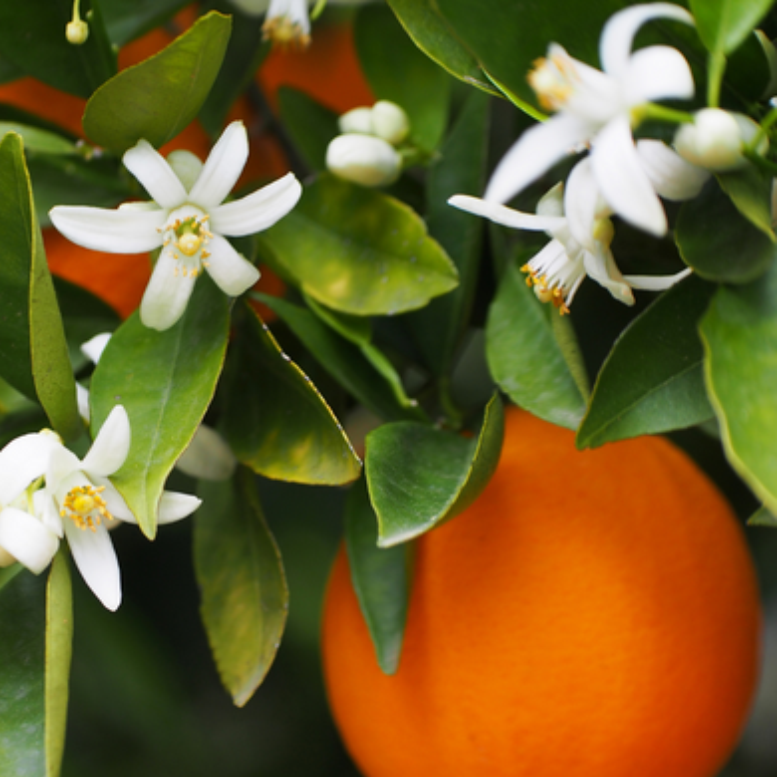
The estimated distance from the green leaf at x=12, y=714 to the small white flower at x=184, y=222 is 8 centimetres.
The estimated depth of the green leaf at x=12, y=714 from the camera is 23 centimetres.
Comparing the flower bud at x=716, y=140 and the orange fruit at x=558, y=650, the more distant object is the orange fruit.
The distance from the camera to the small white flower at x=184, y=222 is 24 centimetres.
The image puts the white petal at x=110, y=226 at a depth of 24 centimetres.
The distance between the camera and the surface at x=142, y=365 comes out to 24 centimetres.
The flower bud at x=716, y=140 and the orange fruit at x=558, y=650 are 10 centimetres apart.
Looking through the camera, the surface at x=672, y=411 is about 23 centimetres away.
